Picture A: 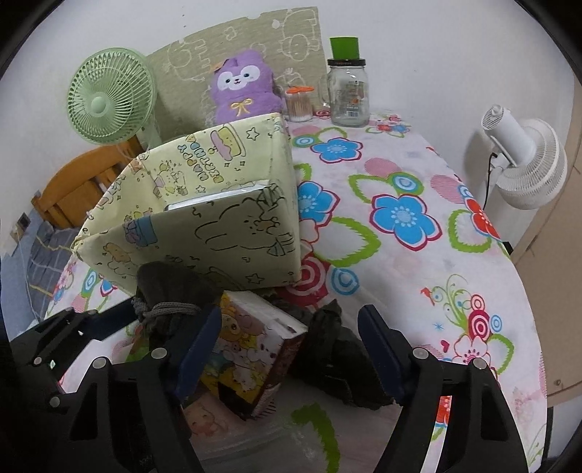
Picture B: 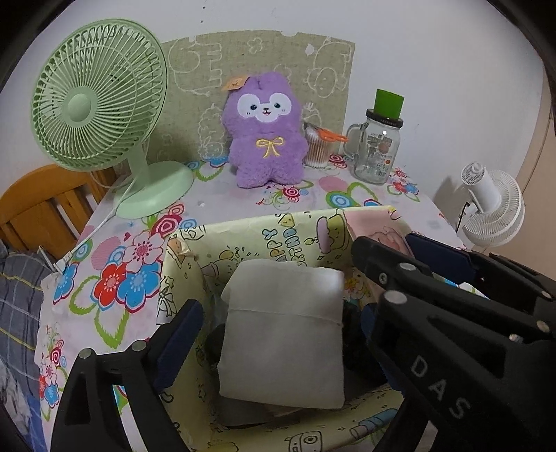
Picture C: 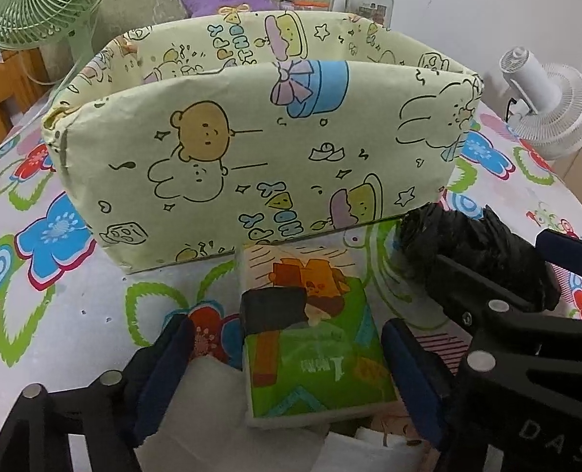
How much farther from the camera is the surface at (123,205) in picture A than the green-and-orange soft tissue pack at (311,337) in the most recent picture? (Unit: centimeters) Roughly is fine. 10 centimeters
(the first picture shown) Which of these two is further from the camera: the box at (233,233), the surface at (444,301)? the surface at (444,301)
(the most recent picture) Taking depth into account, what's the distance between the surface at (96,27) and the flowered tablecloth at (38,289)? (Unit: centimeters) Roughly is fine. about 50 centimeters
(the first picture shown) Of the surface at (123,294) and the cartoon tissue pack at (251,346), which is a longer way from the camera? the surface at (123,294)
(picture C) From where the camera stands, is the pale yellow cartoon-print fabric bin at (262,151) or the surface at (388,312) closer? the pale yellow cartoon-print fabric bin at (262,151)
